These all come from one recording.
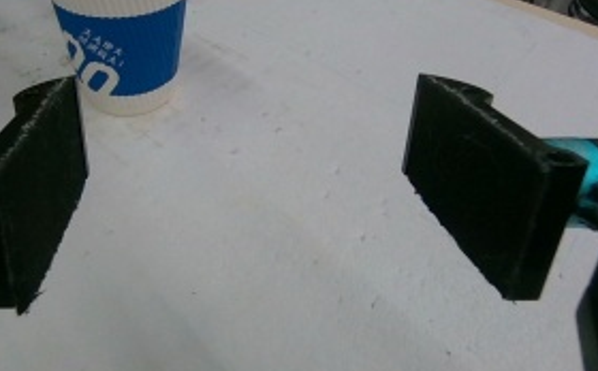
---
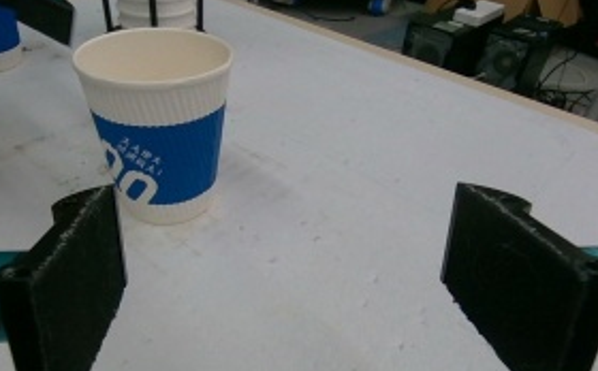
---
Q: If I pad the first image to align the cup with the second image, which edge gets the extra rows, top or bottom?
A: Top
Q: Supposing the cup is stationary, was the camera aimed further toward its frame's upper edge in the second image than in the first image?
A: Yes
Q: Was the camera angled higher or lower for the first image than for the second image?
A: Lower
